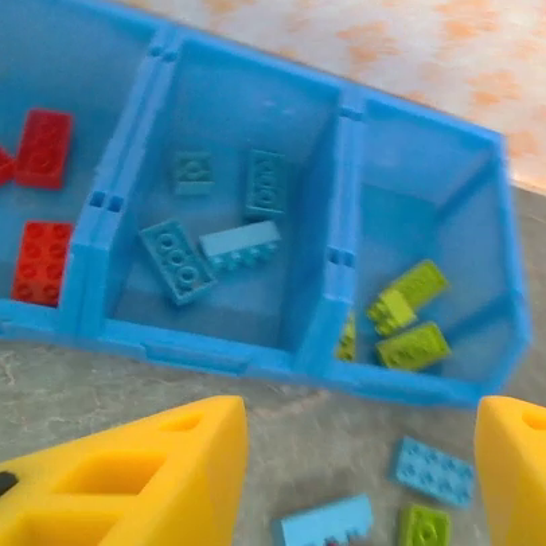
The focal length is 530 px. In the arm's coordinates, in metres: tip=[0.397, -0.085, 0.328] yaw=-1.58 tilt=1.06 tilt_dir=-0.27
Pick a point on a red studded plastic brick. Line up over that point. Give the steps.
Red studded plastic brick: at (42, 155)
Spot straight below the gripper: (164, 513)
Offset right in the picture ≈ -0.138 m
Offset up in the picture ≈ 0.243 m
Picture right, in the arm's axes = (cos(yaw), sin(yaw)) = (cos(-1.58), sin(-1.58)) = (-0.009, -1.000)
Picture up, in the arm's axes = (-sin(yaw), cos(yaw)) = (1.000, -0.009)
Move = offset right × picture right + offset up × picture up = -0.138 × (-0.009, -1.000) + 0.243 × (1.000, -0.009) = (0.244, 0.136) m
New position = tip + move = (0.397, -0.085) + (0.244, 0.136) = (0.641, 0.051) m
Distance to move = √(0.244² + 0.136²) = 0.279 m
Lined up before moving (within 0.02 m)? 0.279 ≥ 0.02, so no
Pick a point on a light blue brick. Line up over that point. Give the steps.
Light blue brick: at (250, 244)
Spot straight below the gripper: (164, 513)
Offset right in the picture ≈ 0.030 m
Offset up in the picture ≈ 0.191 m
Picture right, in the arm's axes = (cos(yaw), sin(yaw)) = (cos(-1.58), sin(-1.58)) = (-0.009, -1.000)
Picture up, in the arm's axes = (-sin(yaw), cos(yaw)) = (1.000, -0.009)
Move = offset right × picture right + offset up × picture up = 0.030 × (-0.009, -1.000) + 0.191 × (1.000, -0.009) = (0.191, -0.032) m
New position = tip + move = (0.397, -0.085) + (0.191, -0.032) = (0.588, -0.117) m
Distance to move = √(0.191² + (-0.032)²) = 0.194 m
Lined up before moving (within 0.02 m)? 0.194 ≥ 0.02, so no
